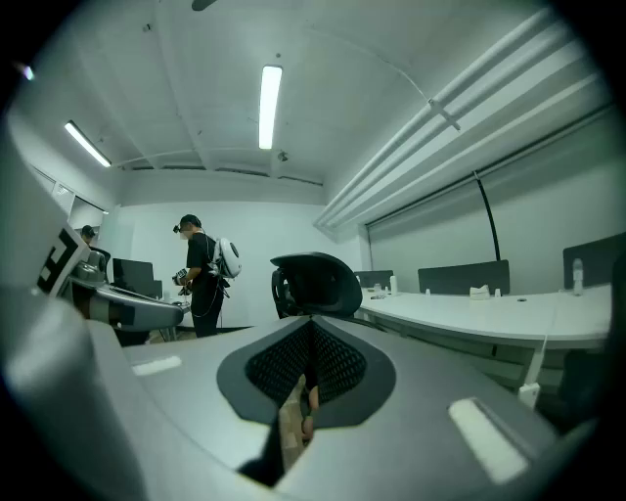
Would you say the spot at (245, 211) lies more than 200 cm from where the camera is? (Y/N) Y
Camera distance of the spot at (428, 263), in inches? Looks like 54.1 in.
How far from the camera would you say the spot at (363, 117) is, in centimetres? Estimated at 170.2 cm.
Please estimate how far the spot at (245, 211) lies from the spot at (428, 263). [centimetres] I'd say 299.0 cm.
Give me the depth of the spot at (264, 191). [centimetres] Roughly 285.8 cm.
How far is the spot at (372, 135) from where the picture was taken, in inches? Estimated at 71.3 in.
